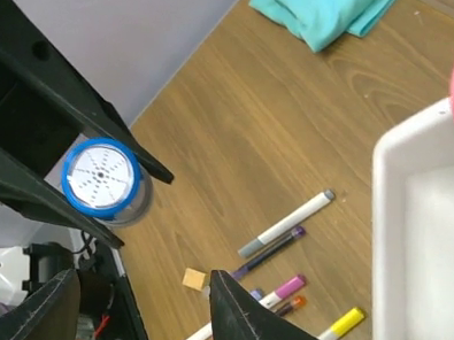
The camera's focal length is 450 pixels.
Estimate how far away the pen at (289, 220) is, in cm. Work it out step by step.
Physical span ≈ 12.1 cm
Endpoints: (240, 255), (332, 192)
Apparent span = sqrt((332 - 240)^2 + (255 - 192)^2) = 112 px
Distance from the camera = focal length * physical span / apparent span = 450 * 12.1 / 112 = 48.6 cm
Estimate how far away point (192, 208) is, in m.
0.604
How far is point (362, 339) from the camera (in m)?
0.403
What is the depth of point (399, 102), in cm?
44.0
